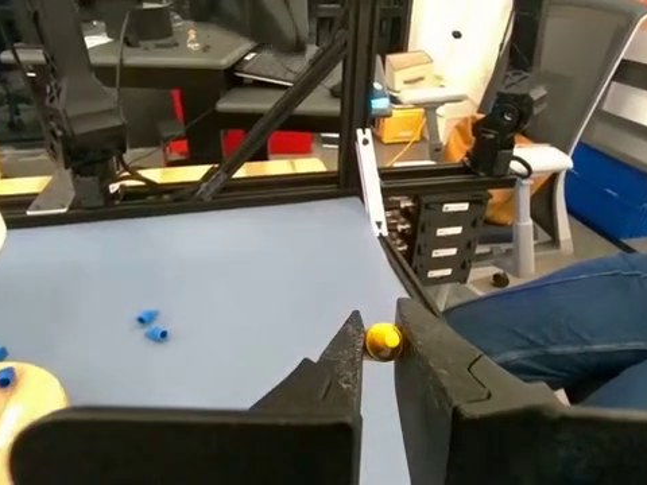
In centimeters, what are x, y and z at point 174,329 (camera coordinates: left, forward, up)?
(14.5, 42.1, -8.5)

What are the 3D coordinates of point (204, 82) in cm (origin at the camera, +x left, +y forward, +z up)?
(24.3, 88.5, 32.4)

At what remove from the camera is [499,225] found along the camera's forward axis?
124.2 centimetres

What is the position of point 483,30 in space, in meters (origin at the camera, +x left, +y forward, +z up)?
(-0.993, 2.722, 1.321)

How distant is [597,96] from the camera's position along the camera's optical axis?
106.2 cm

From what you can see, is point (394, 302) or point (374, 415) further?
point (394, 302)

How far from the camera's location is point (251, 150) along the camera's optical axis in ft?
1.978

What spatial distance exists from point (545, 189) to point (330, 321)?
1001 millimetres

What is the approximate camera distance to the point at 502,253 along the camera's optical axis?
128.5 cm

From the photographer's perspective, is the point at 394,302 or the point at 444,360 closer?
the point at 444,360

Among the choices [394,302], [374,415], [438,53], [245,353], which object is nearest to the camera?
[374,415]

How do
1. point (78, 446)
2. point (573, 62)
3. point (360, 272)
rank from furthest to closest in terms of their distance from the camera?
point (573, 62), point (360, 272), point (78, 446)

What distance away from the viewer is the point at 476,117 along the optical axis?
4.528 feet

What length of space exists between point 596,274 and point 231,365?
1.990 feet

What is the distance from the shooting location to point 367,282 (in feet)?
1.622

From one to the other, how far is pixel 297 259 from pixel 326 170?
242 mm

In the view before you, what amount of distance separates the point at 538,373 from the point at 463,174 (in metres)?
0.331

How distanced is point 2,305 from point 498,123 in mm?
684

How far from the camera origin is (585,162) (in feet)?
7.569

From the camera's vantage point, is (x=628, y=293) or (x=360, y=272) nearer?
(x=360, y=272)

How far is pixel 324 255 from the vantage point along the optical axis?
1.753 feet

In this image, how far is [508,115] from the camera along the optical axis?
0.652 m

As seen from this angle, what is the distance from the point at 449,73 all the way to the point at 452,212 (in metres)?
2.393
